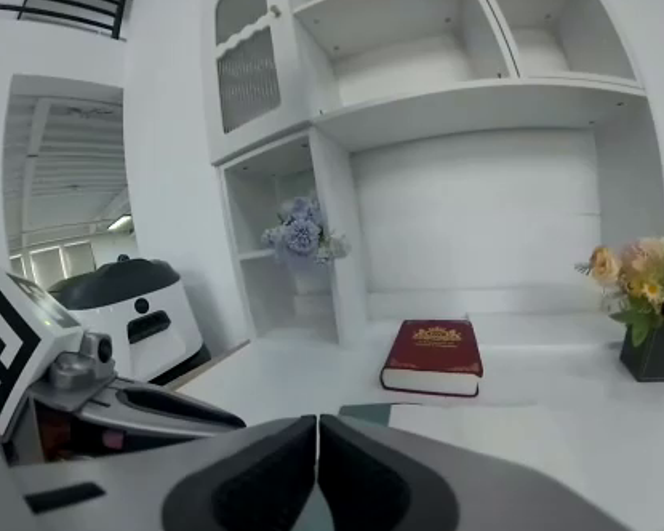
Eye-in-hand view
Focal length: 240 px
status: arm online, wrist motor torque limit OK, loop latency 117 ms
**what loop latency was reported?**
The reported loop latency is 117 ms.

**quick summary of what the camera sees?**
A gripper faces a white desk with shelves, with a dark red book lying on it, flowers around it and some black-and-white equipment off to the left.

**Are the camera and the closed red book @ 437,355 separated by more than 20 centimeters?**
Yes.

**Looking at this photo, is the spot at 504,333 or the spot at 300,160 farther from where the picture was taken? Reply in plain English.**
In this photo, of the spot at 504,333 and the spot at 300,160, the more distant one is the spot at 300,160.

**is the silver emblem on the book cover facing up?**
Facing up, but it's gold, not silver.

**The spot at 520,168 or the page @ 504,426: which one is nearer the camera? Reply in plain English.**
Between the page @ 504,426 and the spot at 520,168, the nearer to the camera turns out to be the page @ 504,426.

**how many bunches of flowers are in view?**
Two.

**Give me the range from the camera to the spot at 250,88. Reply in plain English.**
The camera sees the spot at 250,88 at a depth of 51.8 centimeters.

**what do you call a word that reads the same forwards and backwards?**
It's called a palindrome.

